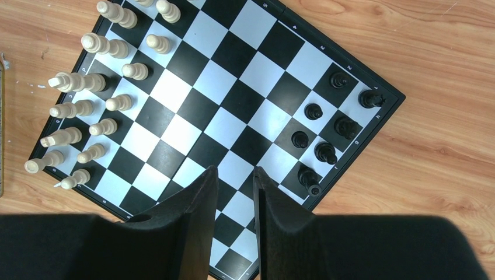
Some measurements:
Question: How far is the board at (227,90) in front of your fingers, counting only the gripper's forward direction? (in m)
Answer: 0.11

Question: does the tool need to go right to center on the board at (227,90)
Yes or no?
Answer: no

